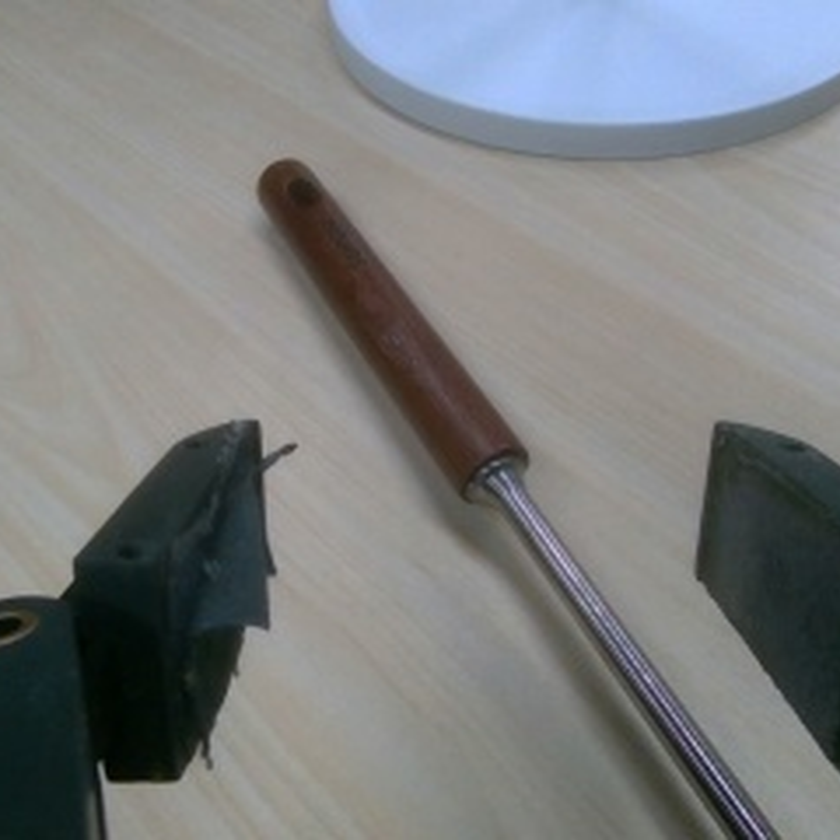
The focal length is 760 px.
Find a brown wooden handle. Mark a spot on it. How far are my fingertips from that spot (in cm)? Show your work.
Where the fingertips would meet: pixel (474, 478), depth ≈ 11.2 cm
Brown wooden handle: pixel (463, 432), depth ≈ 16.6 cm
Ahead = object depth − fingertip depth = 16.6 − 11.2 = 5.4 cm
Right of the fingertips ≈ 0.2 cm
Down from the fingertips ≈ -0.6 cm
Distance = √(ahead² + right² + down²) = √(5.4² + 0.2² + (-0.6)²) = 5.4 cm
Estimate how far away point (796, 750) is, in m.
0.141
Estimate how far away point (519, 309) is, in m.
0.206
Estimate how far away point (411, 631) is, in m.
0.159
